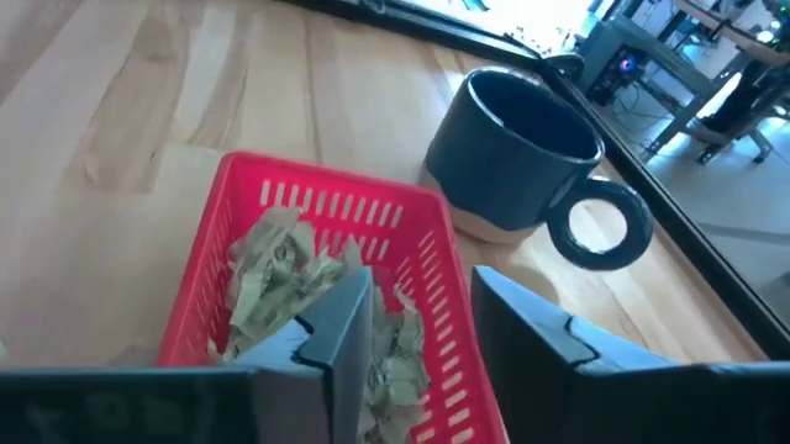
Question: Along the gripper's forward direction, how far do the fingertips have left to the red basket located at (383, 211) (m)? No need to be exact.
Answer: 0.11 m.

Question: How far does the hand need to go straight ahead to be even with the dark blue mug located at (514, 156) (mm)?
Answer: 143 mm.

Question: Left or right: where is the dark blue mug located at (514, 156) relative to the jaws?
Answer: Right.

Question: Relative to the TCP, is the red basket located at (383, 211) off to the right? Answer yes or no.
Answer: No.

